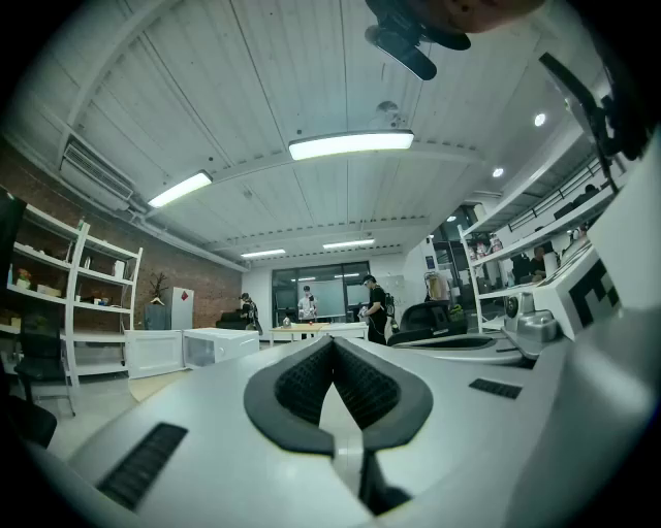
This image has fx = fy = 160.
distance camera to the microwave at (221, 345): 64 centimeters
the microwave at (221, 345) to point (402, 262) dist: 536 centimeters
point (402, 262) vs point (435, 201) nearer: point (435, 201)
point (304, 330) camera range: 263 centimeters
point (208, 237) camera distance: 332 centimeters
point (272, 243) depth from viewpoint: 411 centimeters
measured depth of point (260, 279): 529 centimeters
